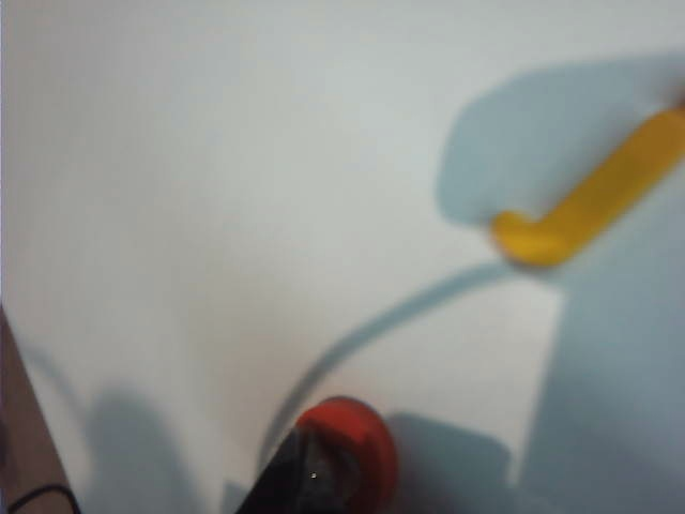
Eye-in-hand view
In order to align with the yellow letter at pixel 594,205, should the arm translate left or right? right
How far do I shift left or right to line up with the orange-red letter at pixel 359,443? 0.4 in to the right
